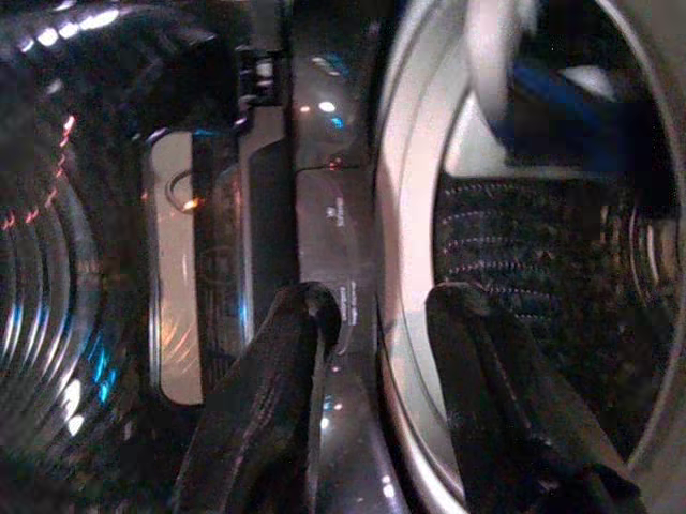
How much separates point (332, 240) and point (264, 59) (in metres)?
0.168

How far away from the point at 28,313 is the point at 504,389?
56.5 centimetres

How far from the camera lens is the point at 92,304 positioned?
1.598 feet

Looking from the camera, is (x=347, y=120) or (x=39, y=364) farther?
(x=39, y=364)

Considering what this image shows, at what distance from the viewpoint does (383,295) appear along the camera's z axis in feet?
1.595

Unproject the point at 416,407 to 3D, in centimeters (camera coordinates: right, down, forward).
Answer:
(7.4, 15.0, 43.7)

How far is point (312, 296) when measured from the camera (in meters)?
0.083

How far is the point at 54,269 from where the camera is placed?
19.03 inches

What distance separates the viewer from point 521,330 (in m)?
0.075

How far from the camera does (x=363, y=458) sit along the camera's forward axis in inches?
17.07

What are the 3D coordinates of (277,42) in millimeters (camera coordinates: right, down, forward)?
(-54, -179, 353)

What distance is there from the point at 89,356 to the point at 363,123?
39.5 centimetres

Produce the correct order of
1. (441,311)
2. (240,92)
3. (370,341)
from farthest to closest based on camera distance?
1. (370,341)
2. (240,92)
3. (441,311)

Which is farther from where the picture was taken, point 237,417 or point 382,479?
point 382,479

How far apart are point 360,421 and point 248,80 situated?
1.116 ft

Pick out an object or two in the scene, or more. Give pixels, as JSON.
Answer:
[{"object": "drum", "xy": [515, 236]}]

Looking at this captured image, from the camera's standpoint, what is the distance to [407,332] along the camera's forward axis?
18.92 inches

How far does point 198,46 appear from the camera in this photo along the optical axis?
1.167ft
